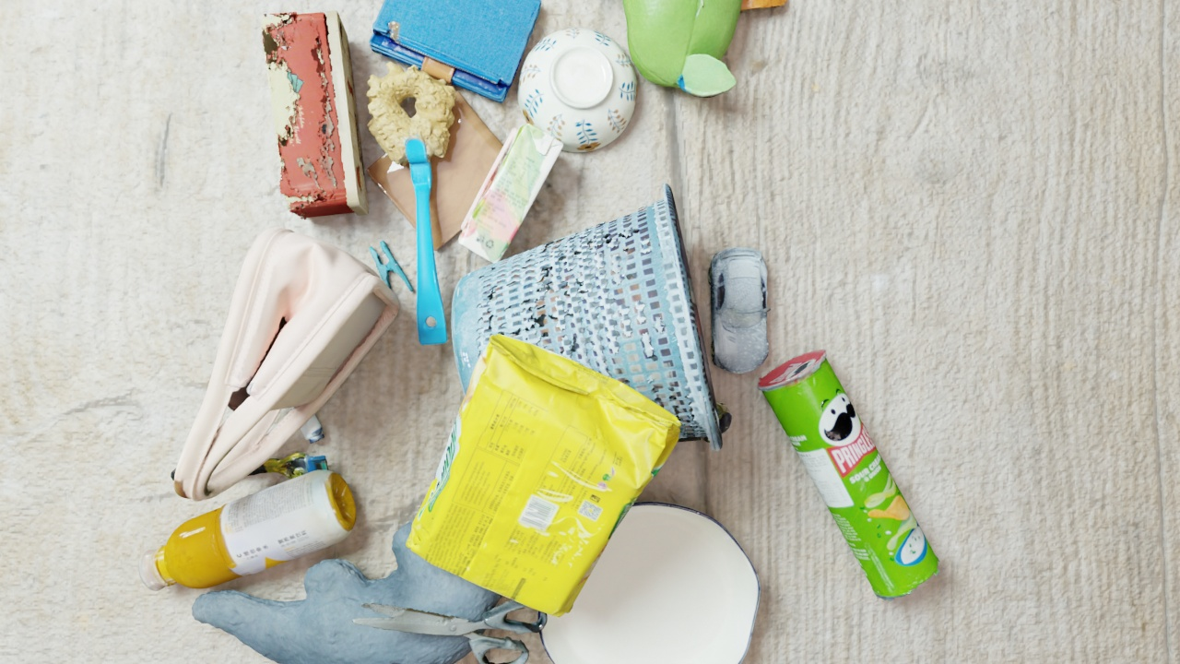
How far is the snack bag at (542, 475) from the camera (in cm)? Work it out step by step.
Edge pixels: (592, 368), (490, 591)
Physical size across the view: about 19.0 cm
Size in pixels = sqrt((592 - 490)^2 + (591 - 368)^2) = 245 px
Focal length: about 850 px
Depth = focal length * physical size / size in pixels = 850 * 19.0 / 245 = 65.9 cm
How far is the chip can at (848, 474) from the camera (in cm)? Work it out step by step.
Edge pixels: (786, 360), (915, 588)
Physical size across the view: about 24.8 cm
Size in pixels = sqrt((915 - 786)^2 + (588 - 360)^2) = 262 px
Depth = focal length * physical size / size in pixels = 850 * 24.8 / 262 = 80.5 cm
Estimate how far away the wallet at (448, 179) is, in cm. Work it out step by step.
Edge pixels: (398, 210), (491, 131)
Physical size across the view: about 11.4 cm
Size in pixels = sqrt((491 - 398)^2 + (210 - 131)^2) = 122 px
Depth = focal length * physical size / size in pixels = 850 * 11.4 / 122 = 79.4 cm
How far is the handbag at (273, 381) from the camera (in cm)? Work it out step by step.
Edge pixels: (288, 230), (199, 500)
Physical size across the view: about 23.3 cm
Size in pixels = sqrt((288 - 199)^2 + (500 - 230)^2) = 284 px
Depth = focal length * physical size / size in pixels = 850 * 23.3 / 284 = 69.7 cm
